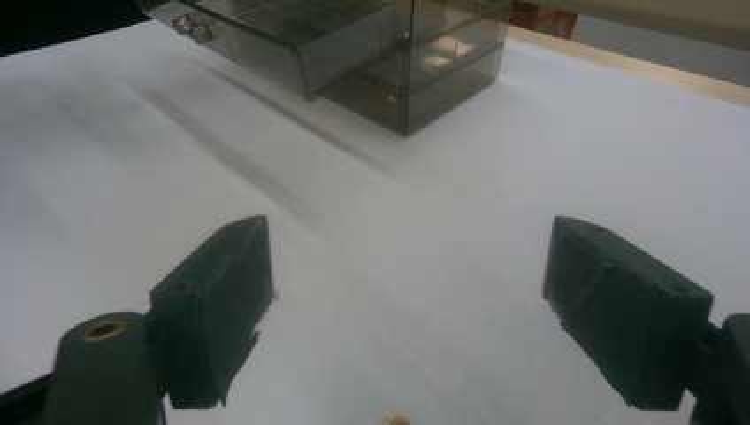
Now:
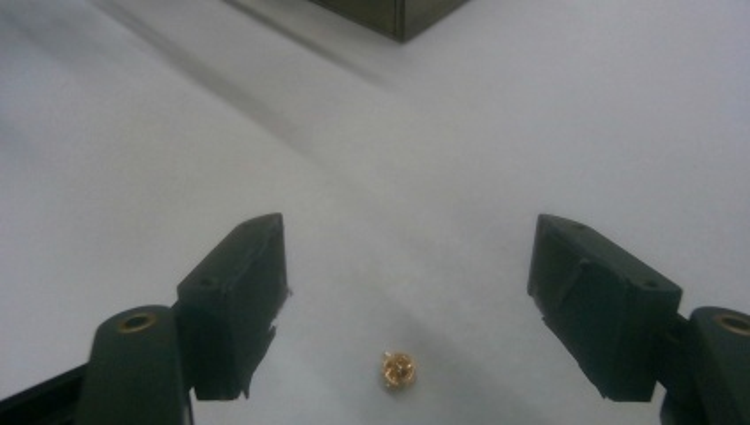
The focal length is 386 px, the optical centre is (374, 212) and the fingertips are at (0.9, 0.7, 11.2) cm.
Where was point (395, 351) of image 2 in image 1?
[394, 415]
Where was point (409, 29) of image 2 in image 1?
[411, 125]
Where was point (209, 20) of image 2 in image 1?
[238, 111]
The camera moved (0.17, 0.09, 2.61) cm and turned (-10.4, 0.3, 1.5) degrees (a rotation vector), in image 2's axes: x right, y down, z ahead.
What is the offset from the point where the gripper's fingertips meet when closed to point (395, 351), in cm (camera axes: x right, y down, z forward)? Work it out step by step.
Same point in image 1: (394, 415)
Lens distortion: small
With the camera's turn undone = (394, 415) rotated by (10.4, -0.3, -1.5) degrees = (395, 332)
Disparity in y = 332 - 351 = -19 px
Pixels from centre = 332 - 212 = 120 px
Depth = (focal length * move down - pixels from centre * move ahead) / disparity = (386 * 0.09 - 120 * 2.61) / (-19) = (34.74 - 313.2) / (-19) = -278.46 / (-19) = 14.7 cm
Right of the camera = (x - centre x) * depth / focal length = (395 - 374) * 14.7 / 386 = 0.8 cm
Down from the camera = (y - centre y) * depth / focal length = (351 - 212) * 14.7 / 386 = 5.3 cm
From the fingertips = (right, down, depth) - fingertips = (0.8, 5.3, 14.7) - (0.9, 0.7, 11.2) = (-0.1, 4.6, 3.5) cm
Between the fingers? no
